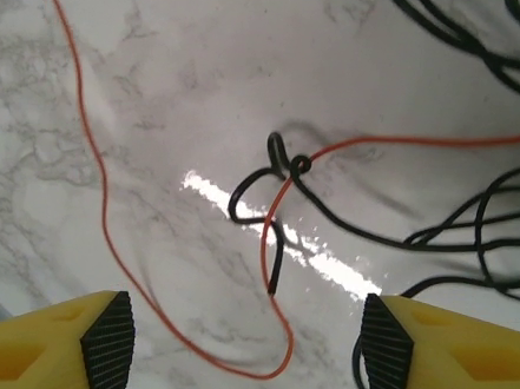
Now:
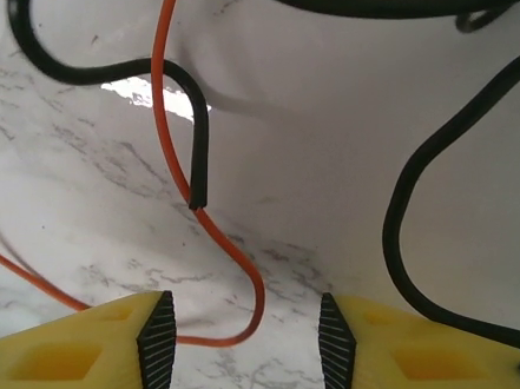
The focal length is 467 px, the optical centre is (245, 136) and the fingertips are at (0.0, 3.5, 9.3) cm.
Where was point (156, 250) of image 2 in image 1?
[238, 317]
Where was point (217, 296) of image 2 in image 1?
[266, 352]
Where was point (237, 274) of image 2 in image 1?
[281, 339]
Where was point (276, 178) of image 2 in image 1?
[313, 291]
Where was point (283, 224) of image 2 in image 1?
[313, 318]
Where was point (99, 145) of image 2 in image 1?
[223, 251]
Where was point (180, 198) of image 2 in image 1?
[262, 289]
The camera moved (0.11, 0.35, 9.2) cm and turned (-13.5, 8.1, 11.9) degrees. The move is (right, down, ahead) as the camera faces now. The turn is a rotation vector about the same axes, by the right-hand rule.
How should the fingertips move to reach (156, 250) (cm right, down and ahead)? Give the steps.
Match in image 1: (238, 317)
Lens distortion: small
With the camera's turn undone = (238, 317) rotated by (13.5, -8.1, -11.9) degrees = (199, 205)
Shift in y = 205 - 250 = -45 px
Pixels from centre = 205 - 136 = 69 px
Depth = (focal length * move down - pixels from centre * move ahead) / shift = (467 * 0.35 - 69 * 9.2) / (-45) = (163.45 - 634.8) / (-45) = -471.35 / (-45) = 10.5 cm
Right of the camera = (x - centre x) * depth / focal length = (156 - 245) * 10.5 / 467 = -2.0 cm
Down from the camera = (y - centre y) * depth / focal length = (250 - 136) * 10.5 / 467 = 2.6 cm
From the fingertips = (right, down, depth) - fingertips = (-2.0, 2.6, 10.5) - (0.0, 3.5, 9.3) = (-2.0, -0.9, 1.2) cm
Between the fingers? maybe
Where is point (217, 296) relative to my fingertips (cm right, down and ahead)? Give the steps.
Match in image 1: (266, 352)
Lens distortion: small
With the camera's turn undone = (266, 352) rotated by (13.5, -8.1, -11.9) degrees = (231, 228)
Shift in y = 228 - 296 = -68 px
Pixels from centre = 228 - 136 = 92 px
Depth = (focal length * move down - pixels from centre * move ahead) / shift = (467 * 0.35 - 92 * 9.2) / (-68) = (163.45 - 846.4) / (-68) = -682.95 / (-68) = 10.0 cm
Right of the camera = (x - centre x) * depth / focal length = (217 - 245) * 10.0 / 467 = -0.6 cm
Down from the camera = (y - centre y) * depth / focal length = (296 - 136) * 10.0 / 467 = 3.4 cm
From the fingertips = (right, down, depth) - fingertips = (-0.6, 3.4, 10.0) - (0.0, 3.5, 9.3) = (-0.6, -0.1, 0.7) cm
Between the fingers? maybe
